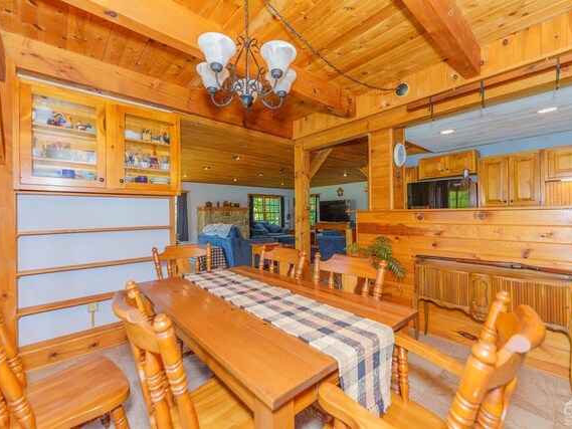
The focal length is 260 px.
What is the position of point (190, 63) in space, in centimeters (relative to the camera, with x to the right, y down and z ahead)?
(-82, -129, 223)

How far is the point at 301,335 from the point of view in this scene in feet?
3.30

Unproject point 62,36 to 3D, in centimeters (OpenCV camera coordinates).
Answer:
(-160, -127, 185)

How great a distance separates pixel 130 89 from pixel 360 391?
9.06ft

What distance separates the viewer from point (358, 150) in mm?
4940

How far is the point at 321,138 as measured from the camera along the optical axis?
346 cm

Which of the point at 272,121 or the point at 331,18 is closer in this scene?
the point at 331,18

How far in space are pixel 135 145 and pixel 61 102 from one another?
1.90 feet

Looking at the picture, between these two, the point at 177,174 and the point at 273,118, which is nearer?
the point at 177,174

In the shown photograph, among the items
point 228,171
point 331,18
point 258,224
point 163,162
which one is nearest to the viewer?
point 331,18

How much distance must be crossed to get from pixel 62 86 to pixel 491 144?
18.6 ft

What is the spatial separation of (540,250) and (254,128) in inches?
114

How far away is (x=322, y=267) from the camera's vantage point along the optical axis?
5.65ft

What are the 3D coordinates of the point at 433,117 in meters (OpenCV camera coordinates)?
(1.37, -0.91, 2.49)

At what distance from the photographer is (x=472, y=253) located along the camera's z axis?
225 centimetres

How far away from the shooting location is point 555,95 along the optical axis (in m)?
2.52

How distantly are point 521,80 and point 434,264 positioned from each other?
1.54 metres

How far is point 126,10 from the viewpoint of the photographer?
1.38 metres

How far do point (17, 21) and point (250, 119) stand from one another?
2021 millimetres

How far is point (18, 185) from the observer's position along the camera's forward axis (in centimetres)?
183

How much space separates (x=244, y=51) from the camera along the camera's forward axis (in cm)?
188

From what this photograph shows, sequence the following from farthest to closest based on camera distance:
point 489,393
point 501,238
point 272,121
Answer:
point 272,121
point 501,238
point 489,393

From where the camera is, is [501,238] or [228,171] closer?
[501,238]
